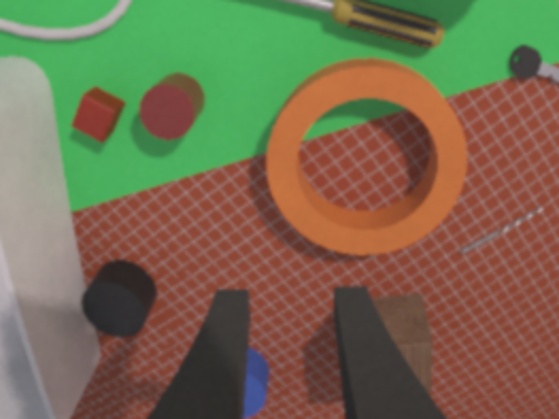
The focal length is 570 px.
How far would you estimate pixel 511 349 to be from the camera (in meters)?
0.380

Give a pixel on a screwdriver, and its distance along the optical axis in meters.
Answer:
(341, 9), 0.272 meters

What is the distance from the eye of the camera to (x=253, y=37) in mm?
297

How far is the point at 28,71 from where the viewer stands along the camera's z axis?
303 millimetres

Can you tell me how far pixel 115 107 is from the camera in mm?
305

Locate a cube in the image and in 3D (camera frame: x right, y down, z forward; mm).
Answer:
[98, 113], at (-100, -52, 301)

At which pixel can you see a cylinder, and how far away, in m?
(171,105), 0.288 m

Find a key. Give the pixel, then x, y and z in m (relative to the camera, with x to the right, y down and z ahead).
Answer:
(536, 66), at (0.144, -0.076, 0.287)

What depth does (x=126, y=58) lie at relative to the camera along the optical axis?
308 mm
